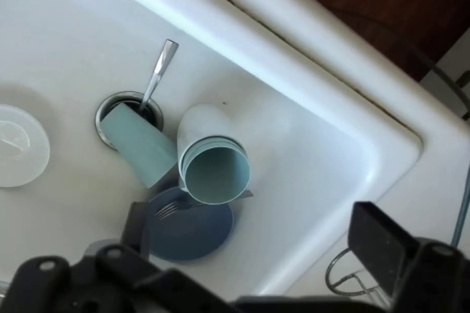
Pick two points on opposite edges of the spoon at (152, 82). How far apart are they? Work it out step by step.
Physical size ≈ 11.7 cm
Opposite edges: (140, 107), (173, 41)
Apparent size = √((173 − 140)² + (107 − 41)²) = 74 px
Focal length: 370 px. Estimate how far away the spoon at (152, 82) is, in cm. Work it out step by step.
Depth = focal length × physical size ÷ apparent size = 370 × 11.7 ÷ 74 = 58.5 cm
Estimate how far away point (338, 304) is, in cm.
9.5
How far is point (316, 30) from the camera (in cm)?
39.3
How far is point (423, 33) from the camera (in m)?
1.328
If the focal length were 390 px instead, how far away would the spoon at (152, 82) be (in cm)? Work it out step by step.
Depth = focal length × physical size ÷ apparent size = 390 × 11.7 ÷ 74 = 61.7 cm
